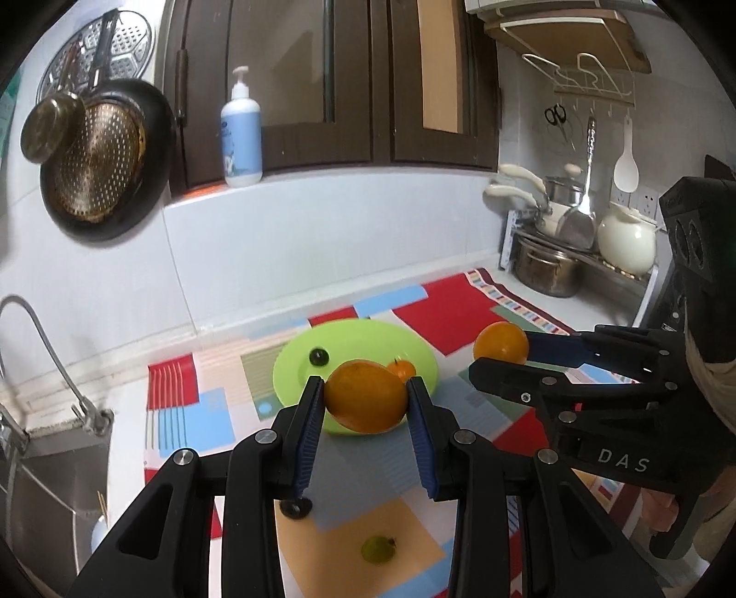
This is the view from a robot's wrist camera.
Quick one: tapping the orange seen at <366, 397> to move it farther from the bottle seen at <238, 117>. right or left side, as seen in the image?
a. right
b. left

b

If someone wrongly assumed the orange seen at <366, 397> and the bottle seen at <238, 117> were equally far from the camera, would they overestimate or underestimate how big the orange seen at <366, 397> is compared with the bottle seen at <238, 117>?
a. underestimate
b. overestimate

b

To pan the camera from the bottle seen at <238, 117> toward the orange seen at <366, 397>, which way should it turn, right or left?
a. right
b. left

a

If an object at the centre and the steel pot seen at <548, 271> were listed from right to left, would the steel pot seen at <548, 271> be listed after or before the centre object?
a. before
b. after

a

Reading the image line by line, starting at the top like a page of text, which of the orange seen at <366, 397> or the bottle seen at <238, 117> comes later?
a. the bottle
b. the orange

b

Which one is the better candidate to cover up the other by being placed over it, the orange seen at <366, 397> or the steel pot seen at <548, 271>?
a. the orange
b. the steel pot

b

